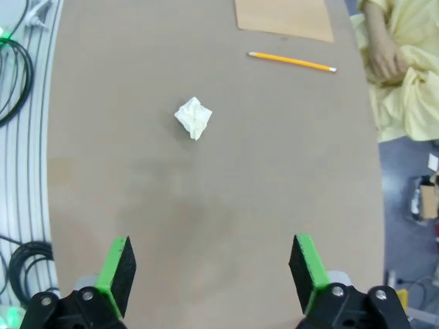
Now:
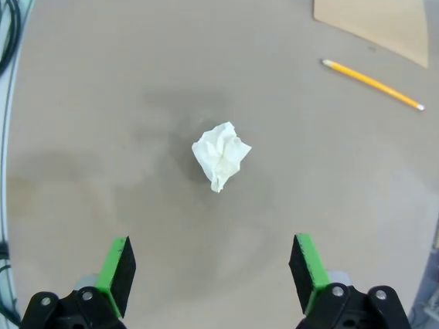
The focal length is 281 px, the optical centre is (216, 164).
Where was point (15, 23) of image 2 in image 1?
[29, 66]
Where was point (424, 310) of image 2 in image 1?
[433, 283]
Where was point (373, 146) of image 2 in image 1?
[299, 100]
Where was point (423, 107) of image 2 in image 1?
[335, 69]
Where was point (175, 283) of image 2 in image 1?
[178, 215]
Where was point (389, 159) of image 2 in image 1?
[316, 108]
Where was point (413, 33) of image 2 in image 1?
[317, 21]
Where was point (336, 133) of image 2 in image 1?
[269, 96]
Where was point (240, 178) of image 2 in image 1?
[209, 135]
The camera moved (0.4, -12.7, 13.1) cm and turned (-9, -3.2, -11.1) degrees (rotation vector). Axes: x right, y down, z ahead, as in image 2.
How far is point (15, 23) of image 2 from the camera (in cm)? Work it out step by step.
Match in image 1: (29, 66)
Lens distortion: too large to triangulate
Estimated depth ≈ 33.2 cm
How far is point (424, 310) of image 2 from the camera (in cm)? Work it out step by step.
Match in image 1: (433, 283)
Lens distortion: too large to triangulate
Estimated depth ≈ 157.9 cm
